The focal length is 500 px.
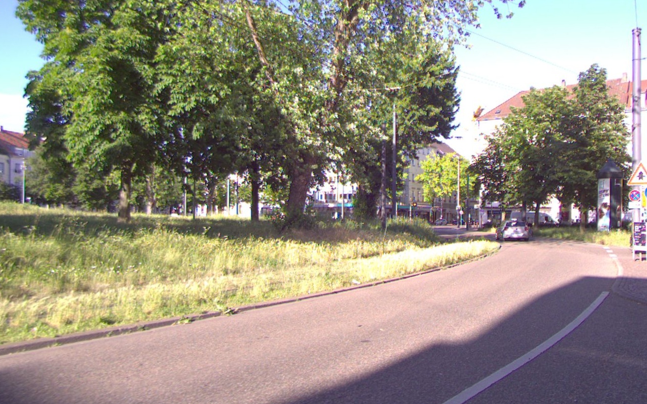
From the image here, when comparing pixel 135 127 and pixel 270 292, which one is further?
pixel 135 127

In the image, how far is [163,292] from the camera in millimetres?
8436

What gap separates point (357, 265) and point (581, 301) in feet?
18.1

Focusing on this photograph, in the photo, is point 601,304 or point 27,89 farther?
point 27,89

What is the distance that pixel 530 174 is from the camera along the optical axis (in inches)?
1845

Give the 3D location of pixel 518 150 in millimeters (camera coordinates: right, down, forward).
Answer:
(18290, -4590, 46149)

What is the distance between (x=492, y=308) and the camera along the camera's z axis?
7654 mm

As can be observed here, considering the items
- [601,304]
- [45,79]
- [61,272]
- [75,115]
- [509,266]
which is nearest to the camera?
[601,304]

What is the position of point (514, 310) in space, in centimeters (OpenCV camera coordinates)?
(293, 161, 752)

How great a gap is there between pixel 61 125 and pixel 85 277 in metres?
14.6

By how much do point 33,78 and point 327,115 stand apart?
1457cm

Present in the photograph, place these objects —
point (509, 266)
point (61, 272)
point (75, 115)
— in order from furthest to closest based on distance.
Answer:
1. point (75, 115)
2. point (509, 266)
3. point (61, 272)

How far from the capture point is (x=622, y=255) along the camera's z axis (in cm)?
1678

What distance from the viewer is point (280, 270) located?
12.4 meters

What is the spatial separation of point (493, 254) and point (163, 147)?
575 inches

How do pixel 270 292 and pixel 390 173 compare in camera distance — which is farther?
pixel 390 173

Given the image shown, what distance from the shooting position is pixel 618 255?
16961 millimetres

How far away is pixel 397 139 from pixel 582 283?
36651mm

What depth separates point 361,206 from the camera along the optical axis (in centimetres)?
5050

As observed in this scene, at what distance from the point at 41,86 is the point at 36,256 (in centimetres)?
1469

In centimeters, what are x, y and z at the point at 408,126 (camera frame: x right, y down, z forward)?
(838, -716, 4895)

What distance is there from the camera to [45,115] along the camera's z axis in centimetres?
2649

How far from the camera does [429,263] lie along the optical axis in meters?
14.2
